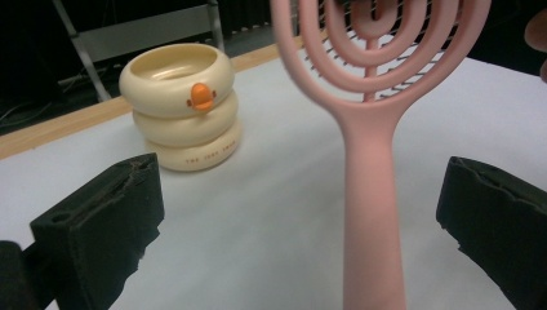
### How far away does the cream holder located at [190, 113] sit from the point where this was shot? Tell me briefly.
In camera coordinates, the cream holder located at [190, 113] has a depth of 23.7 centimeters.

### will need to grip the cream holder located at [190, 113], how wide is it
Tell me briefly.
The physical width of the cream holder located at [190, 113] comes out to 9.5 centimeters.

